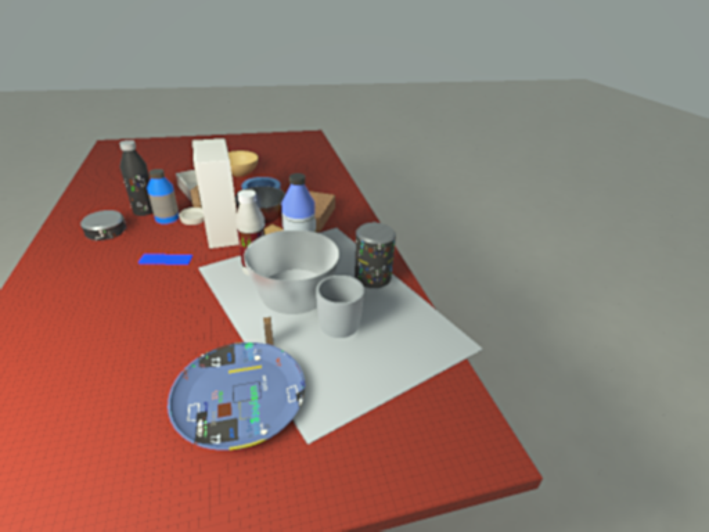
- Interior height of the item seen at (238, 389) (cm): 1.0 cm
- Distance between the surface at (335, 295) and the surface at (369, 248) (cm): 10.6 cm
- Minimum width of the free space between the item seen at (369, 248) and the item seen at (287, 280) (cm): 3.9 cm
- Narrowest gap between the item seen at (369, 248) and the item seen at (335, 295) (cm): 4.9 cm
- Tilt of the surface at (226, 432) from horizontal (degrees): 3°
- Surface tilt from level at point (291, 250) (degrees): 76°
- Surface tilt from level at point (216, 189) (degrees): 90°
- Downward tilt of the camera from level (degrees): 35°
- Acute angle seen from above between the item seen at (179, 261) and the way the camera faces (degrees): 88°
